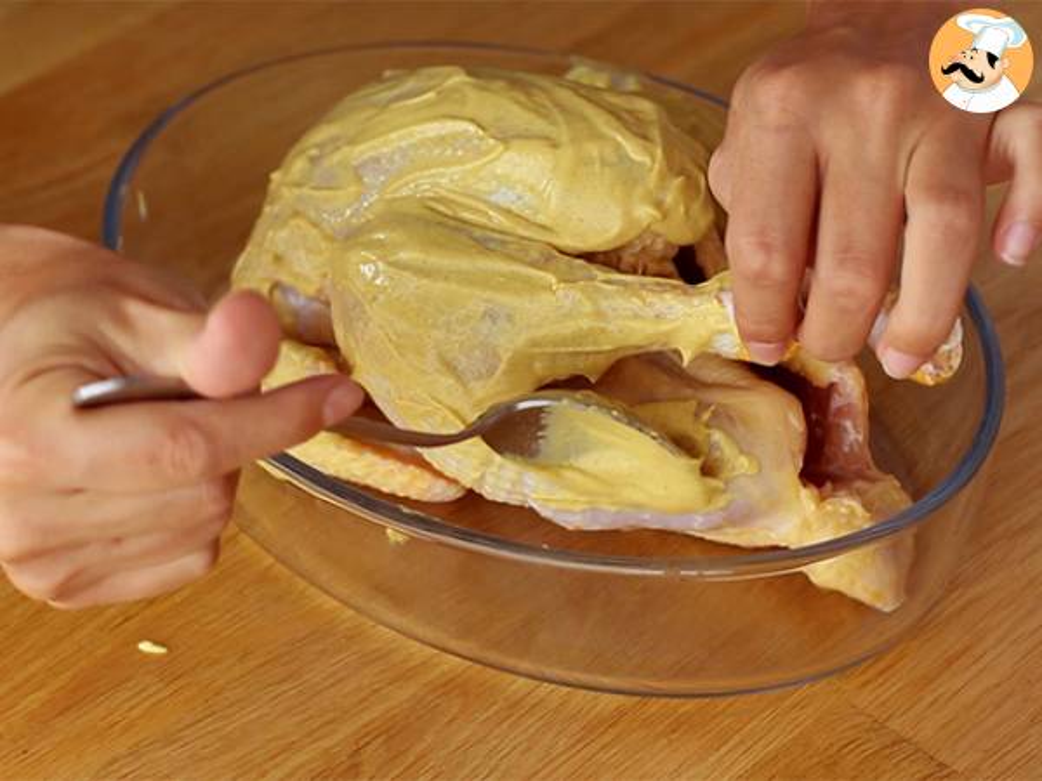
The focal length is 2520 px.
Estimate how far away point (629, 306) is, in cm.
89.0
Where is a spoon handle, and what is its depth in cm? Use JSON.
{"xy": [184, 393], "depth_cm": 72.6}
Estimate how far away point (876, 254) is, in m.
0.813
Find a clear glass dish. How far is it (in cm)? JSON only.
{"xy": [514, 551], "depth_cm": 82.6}
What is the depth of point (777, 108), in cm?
84.6
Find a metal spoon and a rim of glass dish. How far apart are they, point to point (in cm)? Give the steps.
Metal spoon: at (490, 427), depth ≈ 89.3 cm
Rim of glass dish: at (539, 554), depth ≈ 82.4 cm
Gap across the image ≈ 4.4 cm
Depth gap = 89.3 - 82.4 = 6.9 cm
Total distance = sqrt(gap across the image^2 + depth gap^2) = sqrt(4.4^2 + 6.9^2) = 8.2 cm
